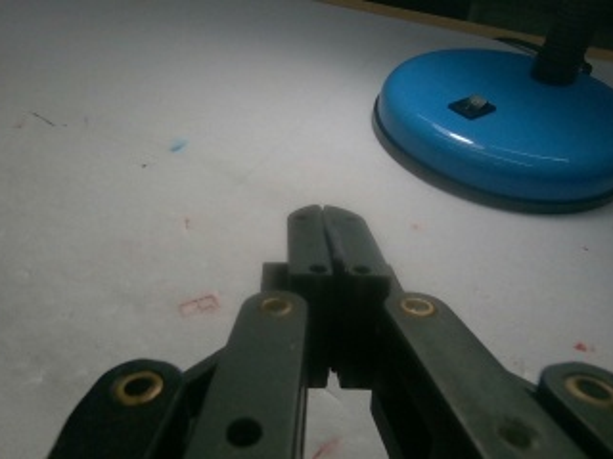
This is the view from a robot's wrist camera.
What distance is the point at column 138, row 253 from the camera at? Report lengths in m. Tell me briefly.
Maybe 0.166 m.
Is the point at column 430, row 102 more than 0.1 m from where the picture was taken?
yep
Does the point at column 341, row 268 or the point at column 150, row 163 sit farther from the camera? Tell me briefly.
Farther: the point at column 150, row 163
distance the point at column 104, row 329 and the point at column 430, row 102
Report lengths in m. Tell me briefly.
Approximately 0.188 m.
